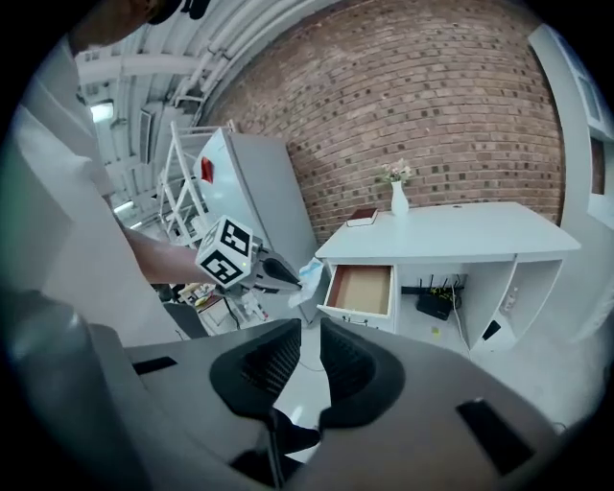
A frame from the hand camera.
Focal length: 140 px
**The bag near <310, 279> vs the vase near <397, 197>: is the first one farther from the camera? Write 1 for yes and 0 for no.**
0

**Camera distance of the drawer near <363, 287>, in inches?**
29.8 inches

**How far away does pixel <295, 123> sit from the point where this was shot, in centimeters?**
101.1 centimeters

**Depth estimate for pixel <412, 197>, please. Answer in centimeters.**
87.9 centimeters

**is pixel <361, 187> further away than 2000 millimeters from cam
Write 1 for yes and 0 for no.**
0

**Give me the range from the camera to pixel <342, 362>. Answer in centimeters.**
7.5 centimeters

